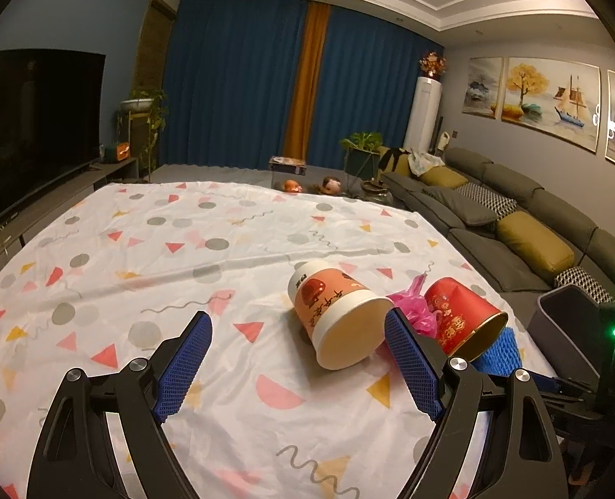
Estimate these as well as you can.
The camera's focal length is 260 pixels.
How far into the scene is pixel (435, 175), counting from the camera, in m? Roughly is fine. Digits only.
2.2

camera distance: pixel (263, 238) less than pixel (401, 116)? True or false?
true

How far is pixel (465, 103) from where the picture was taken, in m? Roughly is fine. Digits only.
2.2

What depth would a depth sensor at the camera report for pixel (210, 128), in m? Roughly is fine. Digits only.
2.7

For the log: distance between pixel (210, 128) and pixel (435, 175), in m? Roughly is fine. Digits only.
2.6

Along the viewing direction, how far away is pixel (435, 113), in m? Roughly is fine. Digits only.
2.6

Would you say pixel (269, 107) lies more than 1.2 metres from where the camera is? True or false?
true

